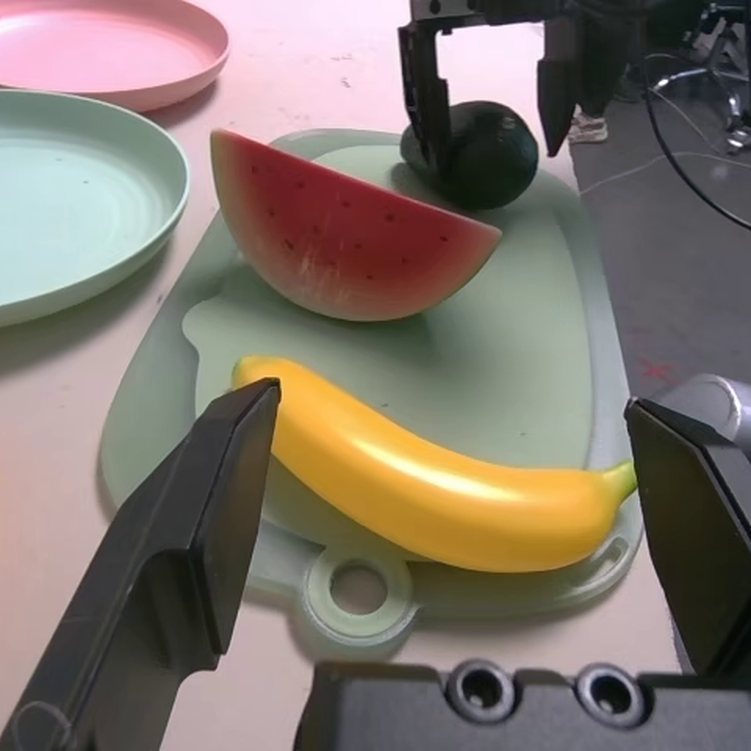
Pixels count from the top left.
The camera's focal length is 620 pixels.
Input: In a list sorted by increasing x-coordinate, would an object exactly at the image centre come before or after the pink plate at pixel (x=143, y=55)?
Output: after
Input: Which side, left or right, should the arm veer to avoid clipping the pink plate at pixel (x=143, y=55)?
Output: right
